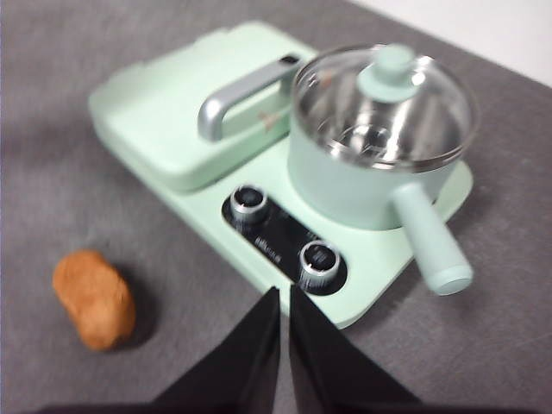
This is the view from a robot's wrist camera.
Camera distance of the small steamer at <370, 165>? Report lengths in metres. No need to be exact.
0.30 metres.

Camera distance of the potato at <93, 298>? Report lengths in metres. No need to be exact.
0.31 metres.

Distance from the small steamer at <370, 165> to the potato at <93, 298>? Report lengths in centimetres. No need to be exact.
24 centimetres.

